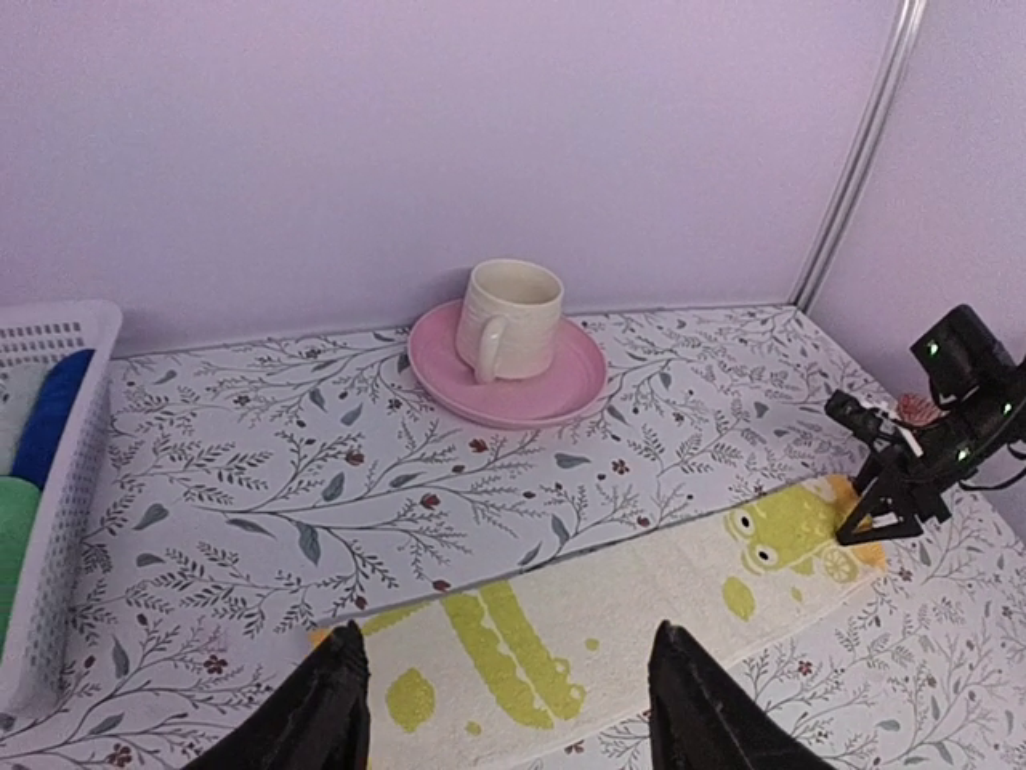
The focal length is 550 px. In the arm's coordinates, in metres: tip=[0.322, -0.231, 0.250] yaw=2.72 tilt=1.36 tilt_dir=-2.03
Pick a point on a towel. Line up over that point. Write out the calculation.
Towel: at (492, 674)
Going straight down, the gripper lands: below the picture
Error right in the picture ≈ 0.032 m
Error up in the picture ≈ 0.088 m
Picture right, in the arm's axes = (cos(yaw), sin(yaw)) = (cos(2.72), sin(2.72)) = (-0.912, 0.409)
Picture up, in the arm's axes = (-sin(yaw), cos(yaw)) = (-0.409, -0.912)
Move = error right × picture right + error up × picture up = 0.032 × (-0.912, 0.409) + 0.088 × (-0.409, -0.912) = (-0.065, -0.067) m
Target = tip + move = (0.322, -0.231) + (-0.065, -0.067) = (0.257, -0.298) m
Length of the move = √((-0.065)² + (-0.067)²) = 0.093 m
Already lined up (within 0.02 m)? 0.093 ≥ 0.02, so no
